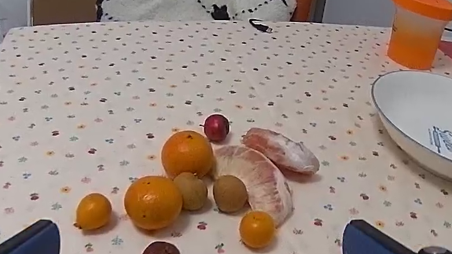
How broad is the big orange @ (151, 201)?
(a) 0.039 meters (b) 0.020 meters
(a)

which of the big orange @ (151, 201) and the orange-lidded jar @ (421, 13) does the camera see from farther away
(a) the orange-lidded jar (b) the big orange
(a)

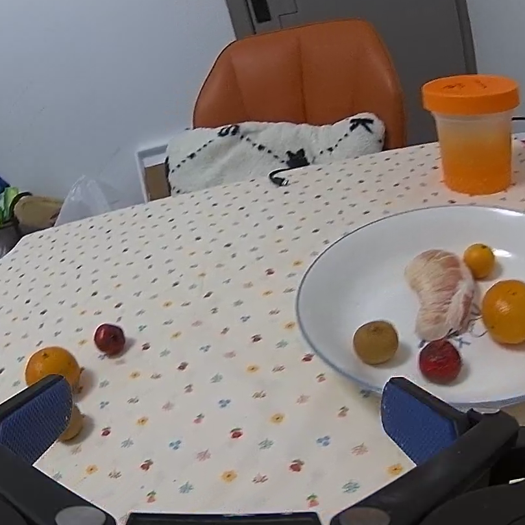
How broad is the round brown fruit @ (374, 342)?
0.027 meters

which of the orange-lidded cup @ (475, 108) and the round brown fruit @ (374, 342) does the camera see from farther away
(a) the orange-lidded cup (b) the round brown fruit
(a)

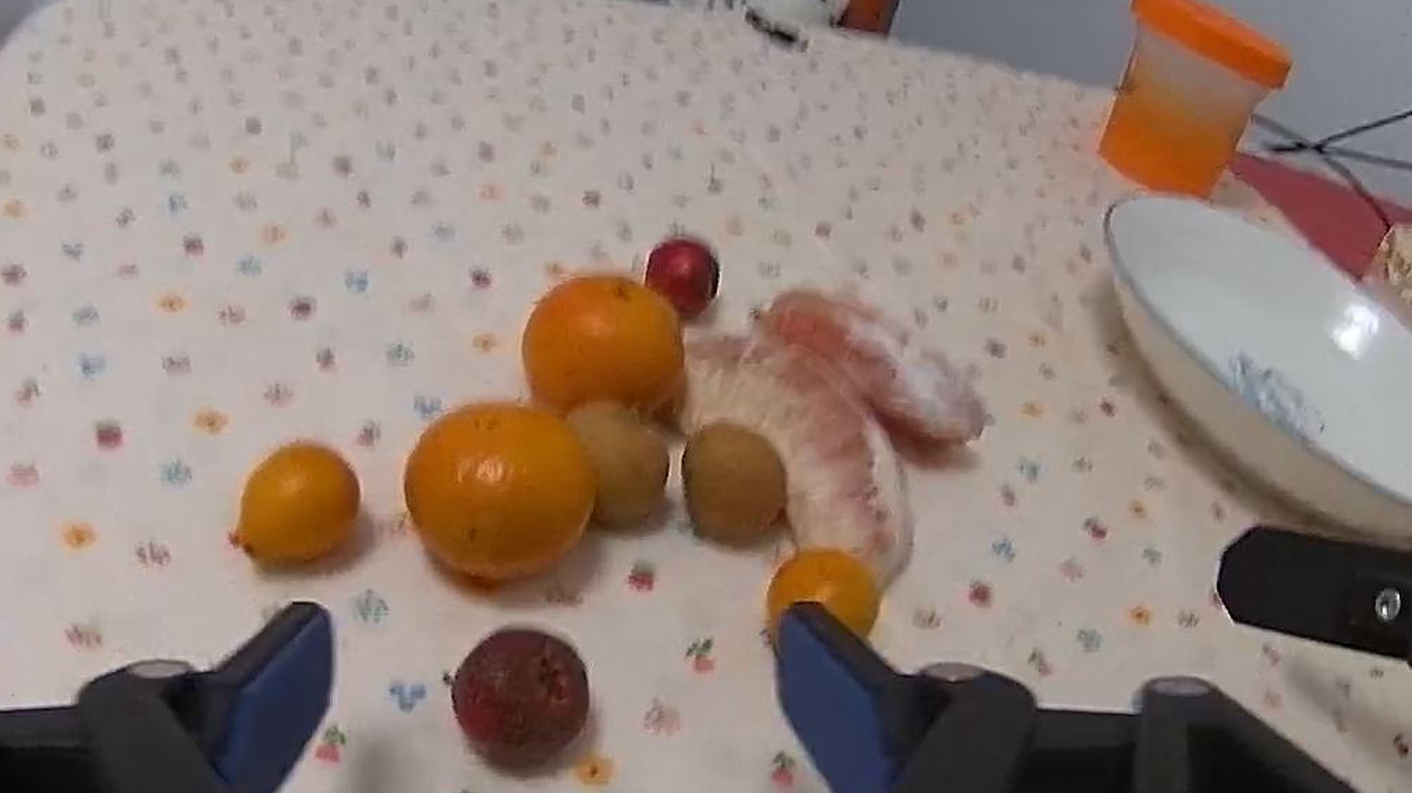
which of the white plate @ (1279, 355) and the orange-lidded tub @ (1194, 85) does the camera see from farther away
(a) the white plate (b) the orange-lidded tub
(b)

